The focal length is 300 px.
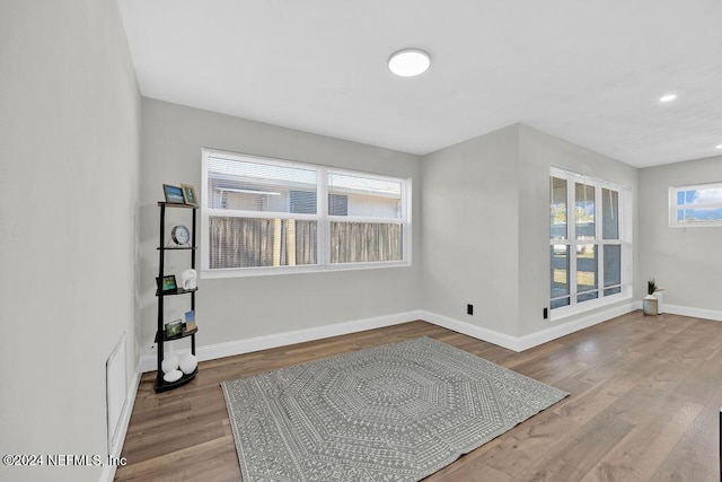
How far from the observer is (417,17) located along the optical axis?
1.72m

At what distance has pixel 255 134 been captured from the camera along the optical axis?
3.22 m

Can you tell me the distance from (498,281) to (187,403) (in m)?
3.22

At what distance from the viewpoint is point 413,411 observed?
2.09 m

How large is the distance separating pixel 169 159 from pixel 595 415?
403 centimetres

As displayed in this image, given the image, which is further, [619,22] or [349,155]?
[349,155]

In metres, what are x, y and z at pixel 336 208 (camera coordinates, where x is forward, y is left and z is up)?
(3.83, 0.31, 0.42)

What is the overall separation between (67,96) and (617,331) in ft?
18.2

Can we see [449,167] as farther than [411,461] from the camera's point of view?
Yes

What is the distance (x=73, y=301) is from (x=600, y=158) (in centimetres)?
581

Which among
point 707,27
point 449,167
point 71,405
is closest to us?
point 71,405

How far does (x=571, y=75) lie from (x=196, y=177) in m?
3.38

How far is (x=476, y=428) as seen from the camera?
1.90 m

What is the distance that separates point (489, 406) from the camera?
2143mm

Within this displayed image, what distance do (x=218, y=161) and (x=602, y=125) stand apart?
420cm

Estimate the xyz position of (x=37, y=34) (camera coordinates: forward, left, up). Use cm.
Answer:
(83, 91, 58)

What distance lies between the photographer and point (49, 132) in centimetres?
90

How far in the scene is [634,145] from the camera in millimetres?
3943

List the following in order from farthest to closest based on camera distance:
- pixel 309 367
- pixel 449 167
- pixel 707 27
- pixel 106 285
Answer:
pixel 449 167 → pixel 309 367 → pixel 707 27 → pixel 106 285

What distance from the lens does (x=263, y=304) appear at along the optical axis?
3.25m

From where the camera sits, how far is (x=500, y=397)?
2.26 m

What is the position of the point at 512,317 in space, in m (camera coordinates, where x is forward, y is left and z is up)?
(3.26, -1.67, -0.84)

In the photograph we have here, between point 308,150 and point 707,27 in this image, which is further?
point 308,150
